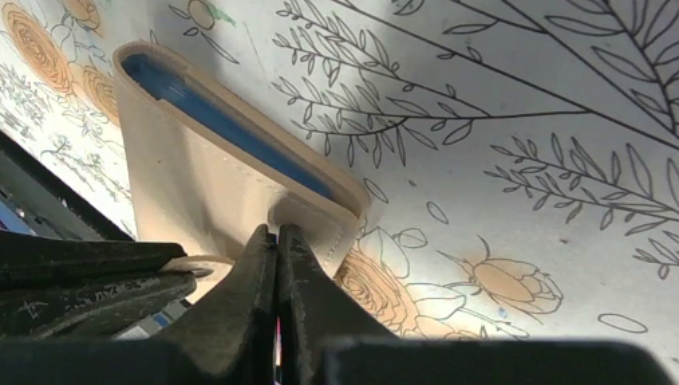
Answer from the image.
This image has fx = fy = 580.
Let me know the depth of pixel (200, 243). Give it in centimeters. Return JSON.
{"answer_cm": 18.5}

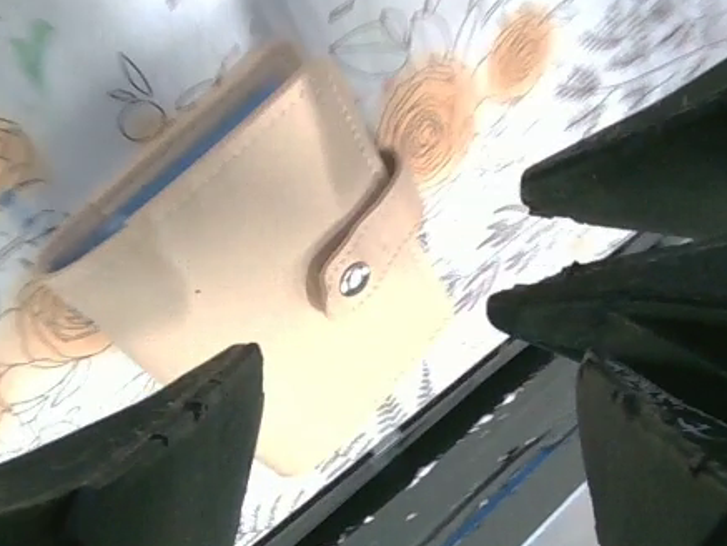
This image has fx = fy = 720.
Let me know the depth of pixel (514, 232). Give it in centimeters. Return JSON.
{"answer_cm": 26.1}

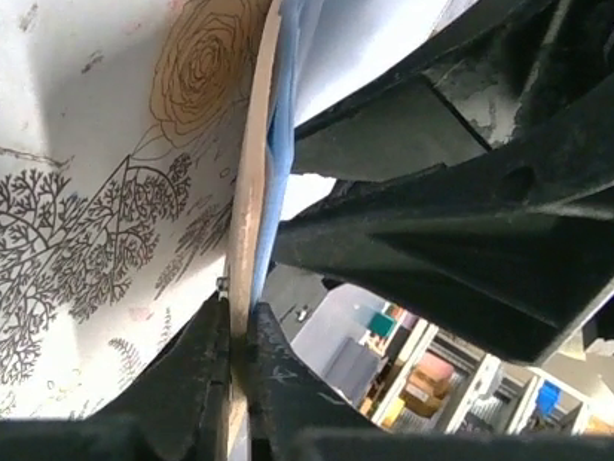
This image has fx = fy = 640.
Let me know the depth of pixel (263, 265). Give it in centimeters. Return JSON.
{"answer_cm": 14.8}

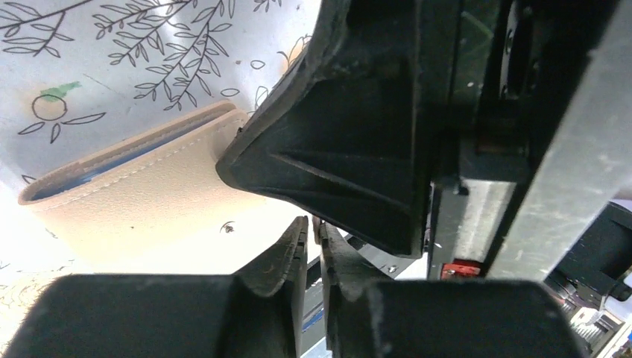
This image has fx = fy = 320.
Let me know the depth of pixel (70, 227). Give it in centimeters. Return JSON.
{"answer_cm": 10.4}

